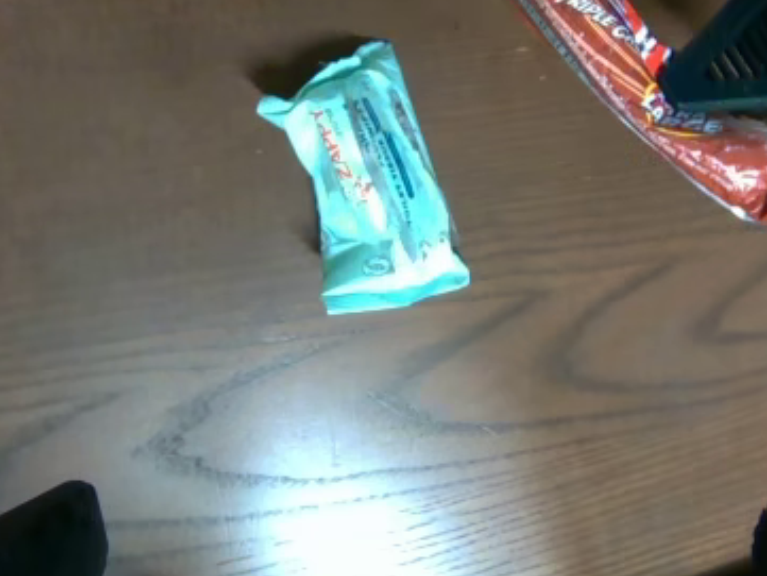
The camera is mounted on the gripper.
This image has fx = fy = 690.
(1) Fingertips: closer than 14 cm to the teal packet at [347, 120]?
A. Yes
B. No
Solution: B.
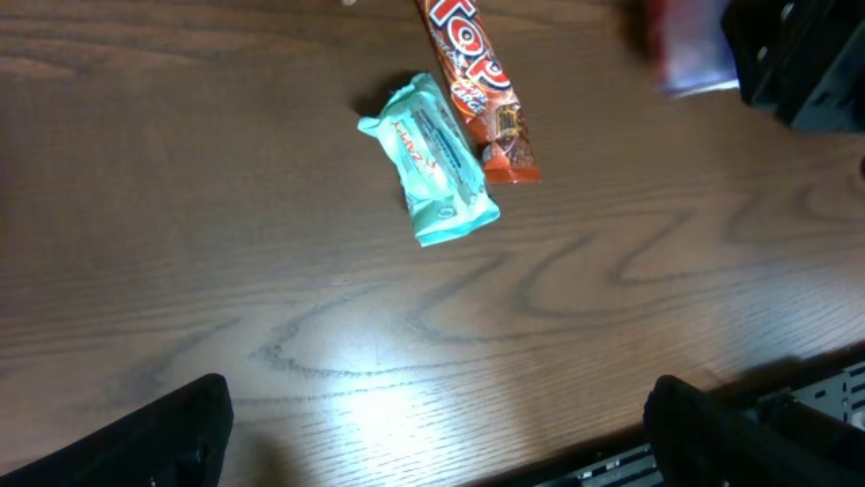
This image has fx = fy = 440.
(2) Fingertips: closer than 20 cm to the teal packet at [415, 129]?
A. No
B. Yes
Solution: A.
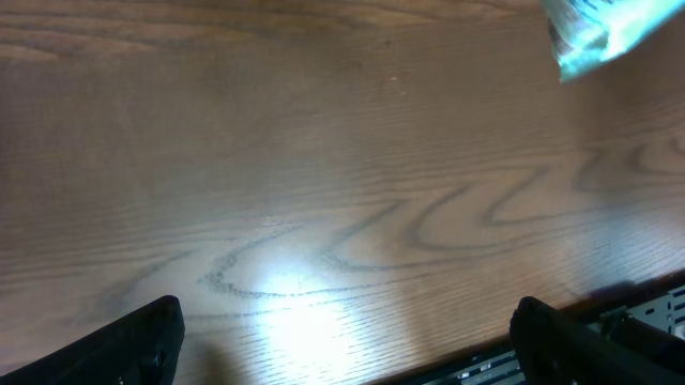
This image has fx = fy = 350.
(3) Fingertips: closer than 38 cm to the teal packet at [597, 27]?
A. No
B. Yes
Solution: B.
